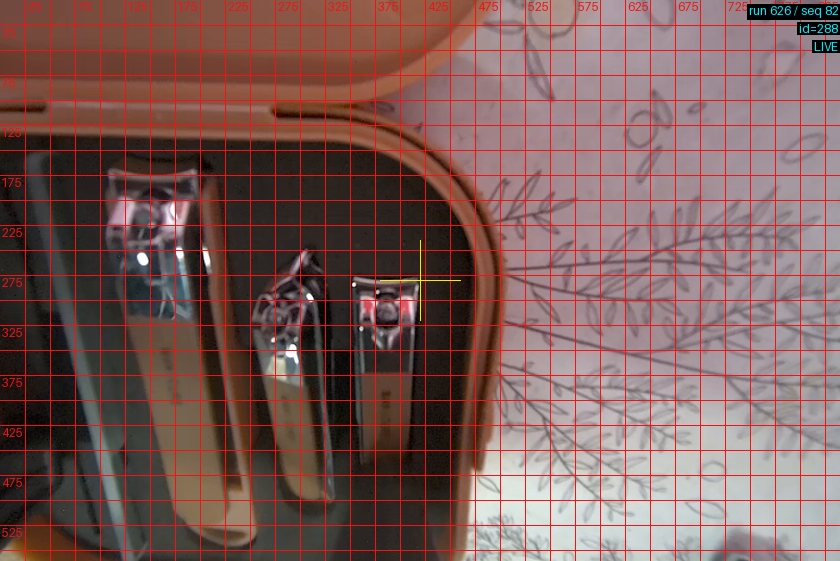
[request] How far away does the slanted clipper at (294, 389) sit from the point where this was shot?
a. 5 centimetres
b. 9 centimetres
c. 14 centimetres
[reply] b.
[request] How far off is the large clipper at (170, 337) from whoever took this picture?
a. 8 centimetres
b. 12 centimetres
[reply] a.
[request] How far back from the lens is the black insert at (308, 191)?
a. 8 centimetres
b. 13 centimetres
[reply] a.
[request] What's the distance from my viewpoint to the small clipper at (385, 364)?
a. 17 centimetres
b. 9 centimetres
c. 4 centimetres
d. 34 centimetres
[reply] b.
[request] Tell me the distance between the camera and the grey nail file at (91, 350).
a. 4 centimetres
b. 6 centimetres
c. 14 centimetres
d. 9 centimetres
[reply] d.
